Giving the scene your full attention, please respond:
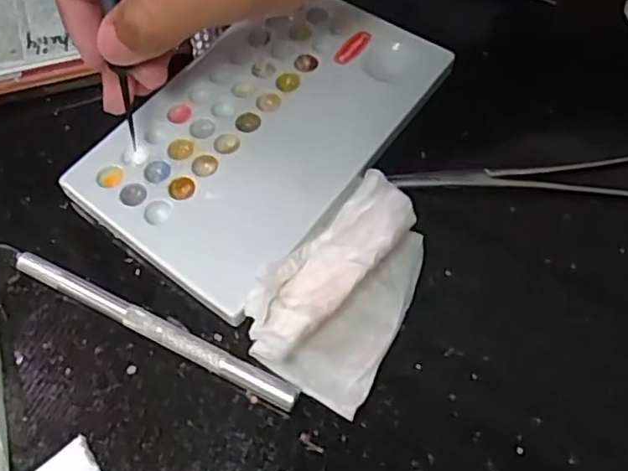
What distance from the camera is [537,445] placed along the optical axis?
211 mm

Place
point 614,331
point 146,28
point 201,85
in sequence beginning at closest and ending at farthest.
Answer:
point 146,28 < point 614,331 < point 201,85

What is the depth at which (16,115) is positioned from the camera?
26.8 centimetres

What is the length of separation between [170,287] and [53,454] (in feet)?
0.22

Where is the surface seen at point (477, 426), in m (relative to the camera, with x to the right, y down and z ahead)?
(0.052, 0.061, 0.213)

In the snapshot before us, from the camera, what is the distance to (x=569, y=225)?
25.1 centimetres

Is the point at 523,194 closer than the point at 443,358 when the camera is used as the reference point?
No

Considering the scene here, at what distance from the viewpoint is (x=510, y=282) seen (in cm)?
23.9

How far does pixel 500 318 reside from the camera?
23.3 cm

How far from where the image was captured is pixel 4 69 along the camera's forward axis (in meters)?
0.26

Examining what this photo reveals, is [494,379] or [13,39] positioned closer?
[494,379]

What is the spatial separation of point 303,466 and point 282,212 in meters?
0.09

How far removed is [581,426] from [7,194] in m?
0.23

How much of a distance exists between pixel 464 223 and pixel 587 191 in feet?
0.17

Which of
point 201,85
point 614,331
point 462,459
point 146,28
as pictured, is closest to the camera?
point 146,28

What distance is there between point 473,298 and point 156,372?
117 mm

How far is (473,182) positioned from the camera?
253 millimetres

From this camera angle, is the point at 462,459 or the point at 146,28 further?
the point at 462,459

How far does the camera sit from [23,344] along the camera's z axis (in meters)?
0.22

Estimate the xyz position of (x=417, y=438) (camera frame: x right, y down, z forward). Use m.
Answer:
(0.033, 0.065, 0.211)

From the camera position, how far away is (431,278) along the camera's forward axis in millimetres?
237

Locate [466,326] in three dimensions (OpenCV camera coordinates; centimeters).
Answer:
(5.3, 3.2, 22.9)

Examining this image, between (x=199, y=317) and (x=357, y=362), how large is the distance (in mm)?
59
